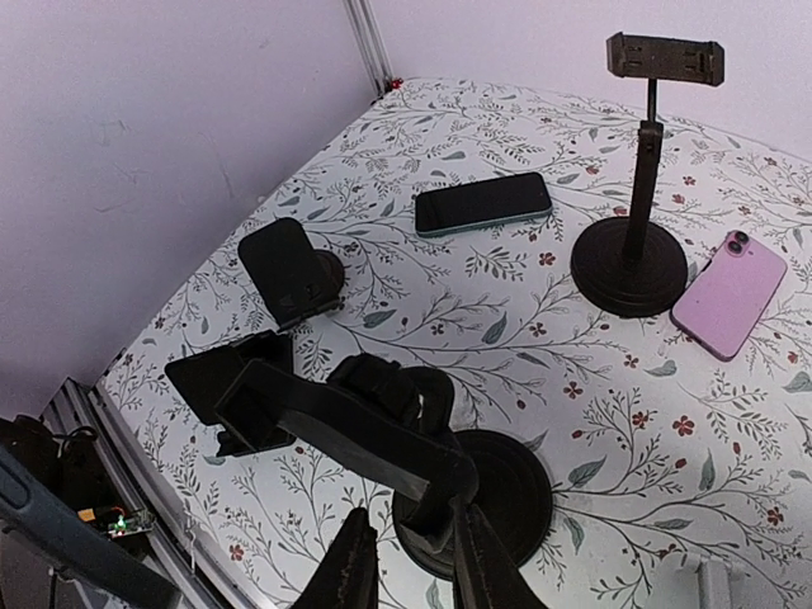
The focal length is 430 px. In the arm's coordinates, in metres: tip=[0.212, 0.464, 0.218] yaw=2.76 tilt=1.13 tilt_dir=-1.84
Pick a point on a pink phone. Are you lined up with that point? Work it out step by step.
Pink phone: pixel (720, 307)
Spot straight below the gripper: (415, 524)
Error right in the image ~ 0.225 m
Error up in the image ~ 0.166 m
Image right, in the arm's axes = (cos(yaw), sin(yaw)) = (cos(2.76), sin(2.76)) = (-0.928, 0.372)
Image up, in the arm's axes = (-sin(yaw), cos(yaw)) = (-0.372, -0.928)
Move = error right * image right + error up * image up = 0.225 * (-0.928, 0.372) + 0.166 * (-0.372, -0.928) = (-0.271, -0.070) m
Target = tip + move = (0.212, 0.464) + (-0.271, -0.070) = (-0.059, 0.394) m
Length of the move = sqrt((-0.271)**2 + (-0.070)**2) = 0.280 m
Lined up (within 0.02 m)? 0.280 >= 0.02, so no
